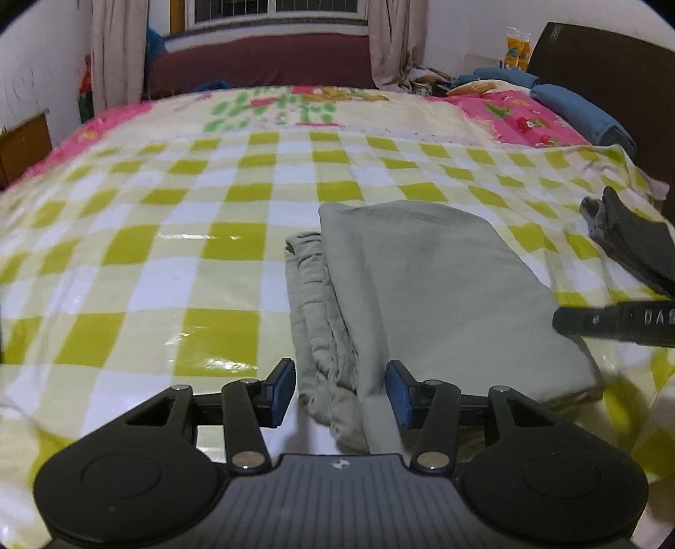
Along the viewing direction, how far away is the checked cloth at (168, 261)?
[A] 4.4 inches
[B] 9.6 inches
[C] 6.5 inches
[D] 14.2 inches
[B]

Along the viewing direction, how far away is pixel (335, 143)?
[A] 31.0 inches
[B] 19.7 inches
[B]

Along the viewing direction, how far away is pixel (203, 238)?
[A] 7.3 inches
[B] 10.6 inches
[B]

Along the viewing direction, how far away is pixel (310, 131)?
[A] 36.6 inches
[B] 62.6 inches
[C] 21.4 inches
[C]

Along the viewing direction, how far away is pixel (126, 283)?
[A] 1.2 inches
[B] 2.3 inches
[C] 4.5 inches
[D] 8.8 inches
[D]

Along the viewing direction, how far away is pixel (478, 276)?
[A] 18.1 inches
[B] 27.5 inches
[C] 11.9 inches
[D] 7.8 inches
[D]

